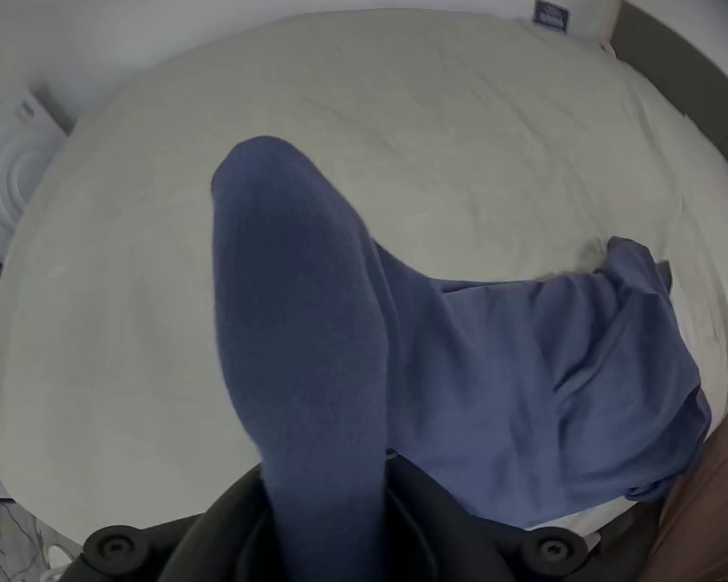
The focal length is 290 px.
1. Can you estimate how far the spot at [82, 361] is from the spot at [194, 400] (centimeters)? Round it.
The distance is about 20 cm.
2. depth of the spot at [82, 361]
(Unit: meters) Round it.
I'd estimate 0.22 m.
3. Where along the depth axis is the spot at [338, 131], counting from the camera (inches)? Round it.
Its depth is about 11 in.
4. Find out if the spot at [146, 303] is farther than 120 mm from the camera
yes
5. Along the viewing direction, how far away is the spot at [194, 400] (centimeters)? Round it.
It's roughly 20 cm from the lens.
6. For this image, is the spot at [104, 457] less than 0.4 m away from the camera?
yes
